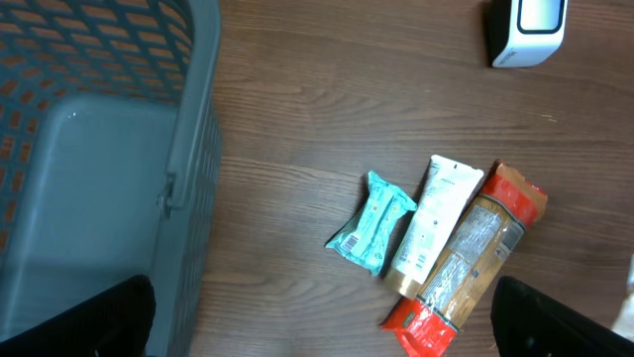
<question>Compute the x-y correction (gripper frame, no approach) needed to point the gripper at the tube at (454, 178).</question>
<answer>Right by 196 millimeters and down by 131 millimeters</answer>
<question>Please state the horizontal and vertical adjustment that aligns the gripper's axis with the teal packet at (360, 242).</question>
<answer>Right by 56 millimeters and down by 198 millimeters</answer>
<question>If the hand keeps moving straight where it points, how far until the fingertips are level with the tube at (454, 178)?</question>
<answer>349 millimeters</answer>
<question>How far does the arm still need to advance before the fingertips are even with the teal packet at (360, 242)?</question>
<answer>285 millimeters</answer>
